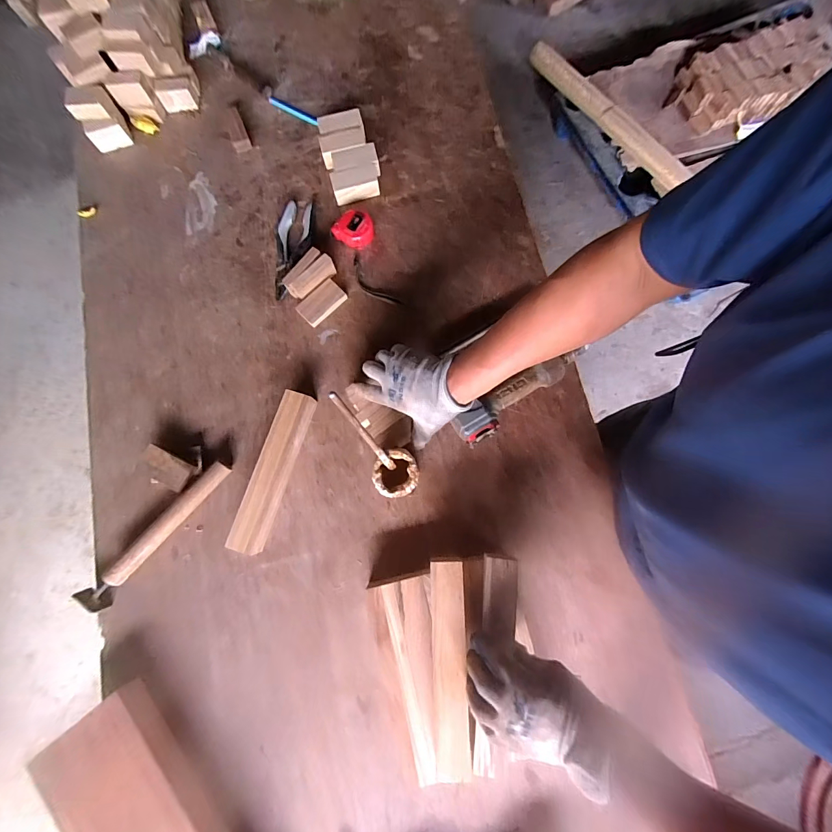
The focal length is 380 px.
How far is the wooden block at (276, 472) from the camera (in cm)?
60.1
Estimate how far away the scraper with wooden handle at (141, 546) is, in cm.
58.2
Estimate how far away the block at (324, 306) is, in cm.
66.7
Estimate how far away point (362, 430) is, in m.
0.460
